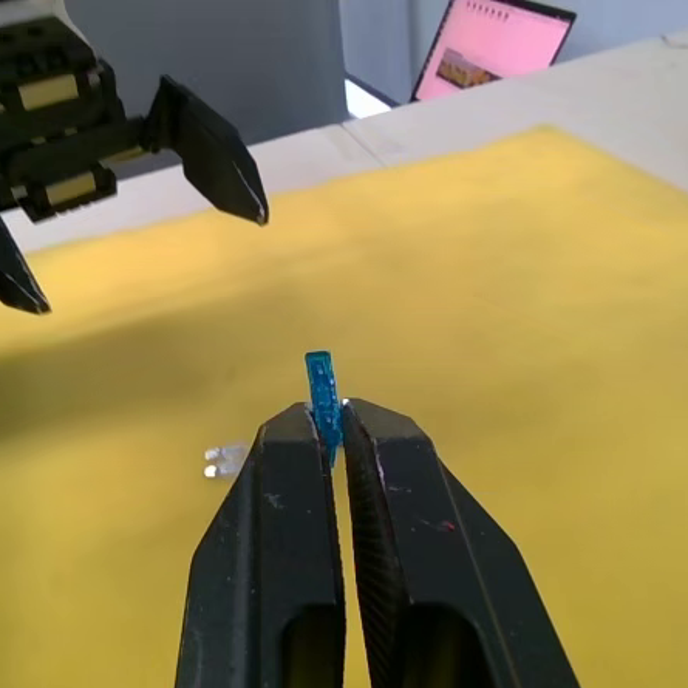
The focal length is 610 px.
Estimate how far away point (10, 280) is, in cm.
17.3
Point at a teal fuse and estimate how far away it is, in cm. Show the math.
Pixel: (320, 396)
Endpoints: (318, 352), (334, 457)
Size in the image = sqrt((334 - 318)^2 + (457 - 352)^2) = 106 px
Physical size: about 1.9 cm
Distance from the camera = focal length * physical size / size in the image = 610 * 1.9 / 106 = 10.9 cm
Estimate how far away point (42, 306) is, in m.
0.175
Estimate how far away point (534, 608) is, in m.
0.061
